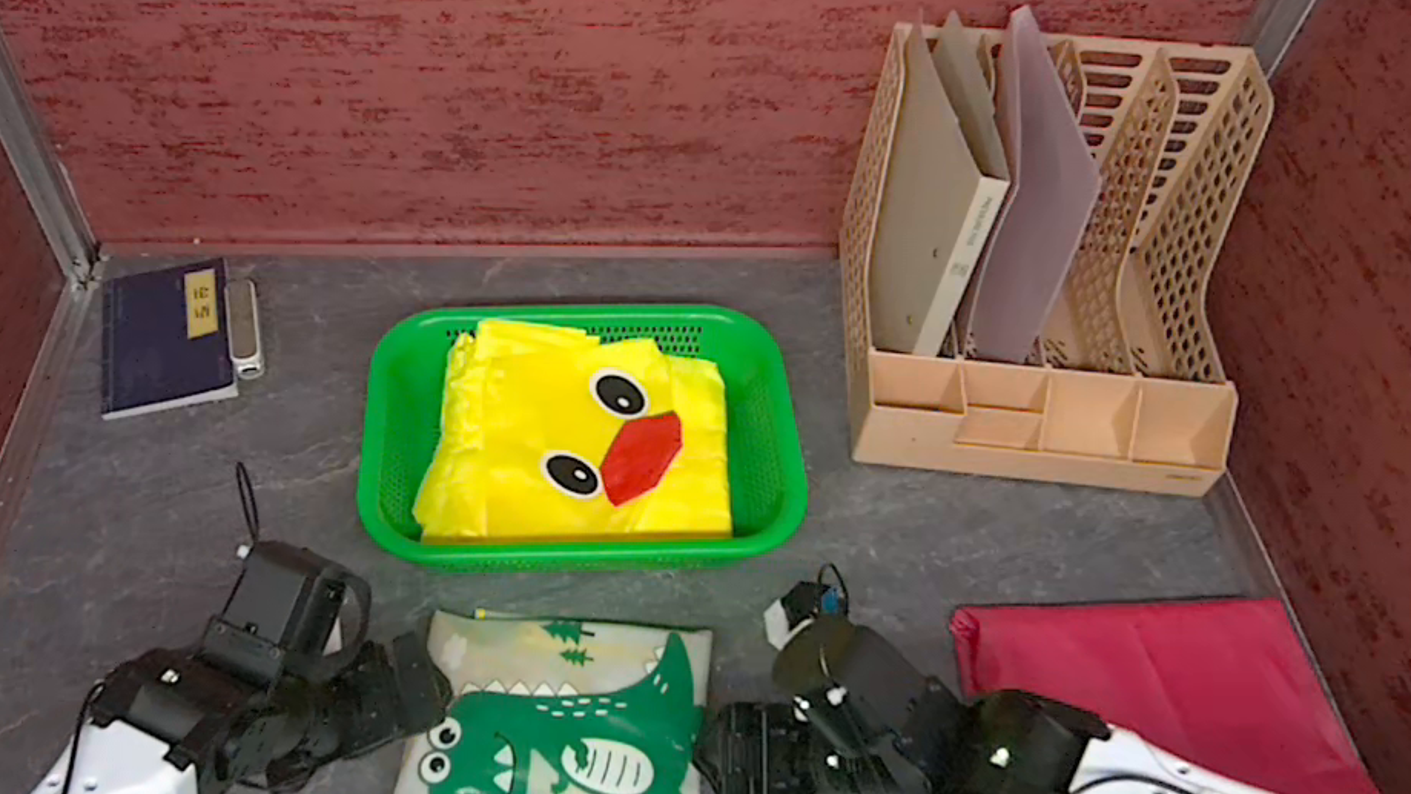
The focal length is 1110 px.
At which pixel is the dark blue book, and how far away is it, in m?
(166, 337), 1.143 m
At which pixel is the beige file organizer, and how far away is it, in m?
(1037, 249), 1.020 m
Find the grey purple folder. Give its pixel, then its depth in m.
(1054, 183), 0.952 m
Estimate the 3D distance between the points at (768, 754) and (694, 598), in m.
0.272
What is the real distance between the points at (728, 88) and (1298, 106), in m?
0.518
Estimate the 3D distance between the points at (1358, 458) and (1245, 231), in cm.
24.1
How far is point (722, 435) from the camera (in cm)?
104.3
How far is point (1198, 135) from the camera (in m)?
1.092
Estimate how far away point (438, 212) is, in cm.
123.3
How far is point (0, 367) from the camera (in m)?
1.110
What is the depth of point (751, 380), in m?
1.024
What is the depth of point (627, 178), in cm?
118.8
